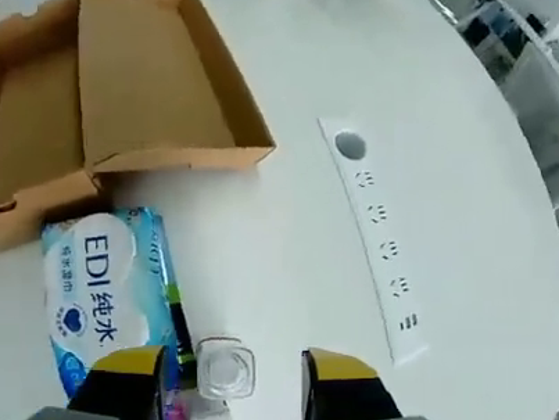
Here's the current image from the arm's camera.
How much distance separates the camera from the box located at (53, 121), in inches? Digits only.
9.7
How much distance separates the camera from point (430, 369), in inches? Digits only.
10.8
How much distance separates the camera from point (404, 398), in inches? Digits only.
10.1
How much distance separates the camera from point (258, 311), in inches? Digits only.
9.9
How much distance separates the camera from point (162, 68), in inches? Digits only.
10.4
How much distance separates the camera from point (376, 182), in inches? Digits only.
13.1
